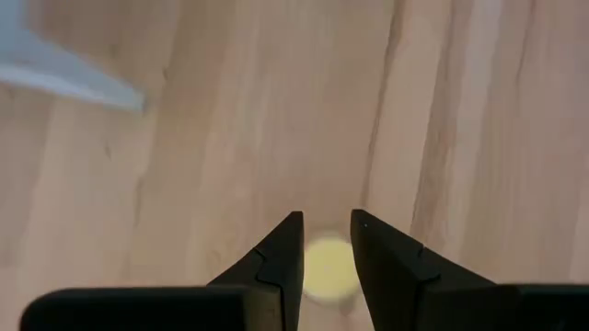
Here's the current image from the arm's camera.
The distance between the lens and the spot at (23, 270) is 0.259 m.
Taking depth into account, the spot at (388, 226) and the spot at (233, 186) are 0.191 m apart.
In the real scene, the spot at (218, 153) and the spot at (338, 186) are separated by 0.109 m, point to point.
